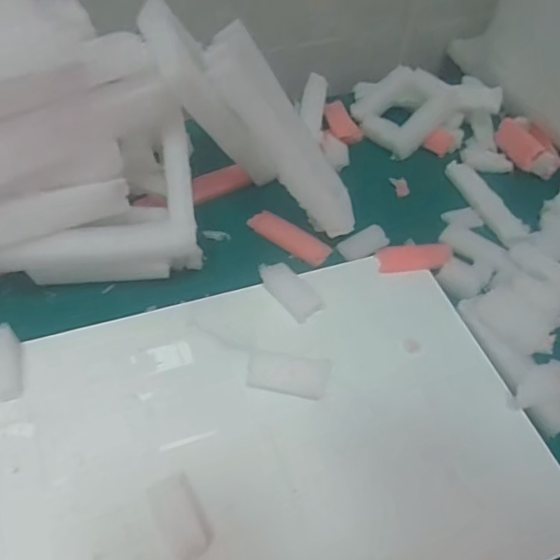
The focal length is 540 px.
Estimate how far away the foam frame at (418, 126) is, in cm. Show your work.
Edges: (366, 137), (435, 76)
Real size ~ 11.2 cm
Size in the image = sqrt((435 - 366)**2 + (137 - 76)**2) = 92 px
Depth = focal length * real size / size in the image = 540 * 11.2 / 92 = 65.7 cm
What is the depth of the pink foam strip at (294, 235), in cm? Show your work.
Edges: (253, 216), (327, 258)
Real size ~ 8.9 cm
Size in the image = sqrt((327 - 253)**2 + (258 - 216)**2) = 85 px
Depth = focal length * real size / size in the image = 540 * 8.9 / 85 = 56.5 cm
